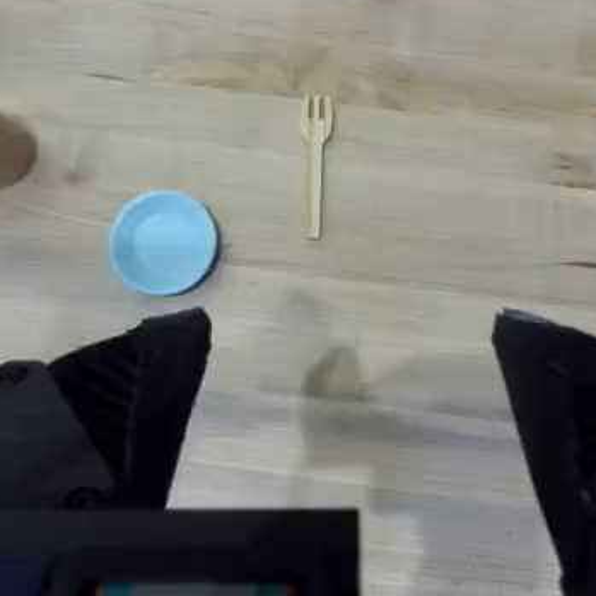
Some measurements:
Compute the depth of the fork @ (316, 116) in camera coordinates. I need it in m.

0.48 meters

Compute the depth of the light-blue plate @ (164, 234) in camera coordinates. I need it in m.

0.46 meters

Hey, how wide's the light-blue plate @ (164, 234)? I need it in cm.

8 centimeters

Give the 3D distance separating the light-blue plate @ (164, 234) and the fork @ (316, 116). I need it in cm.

15 centimeters

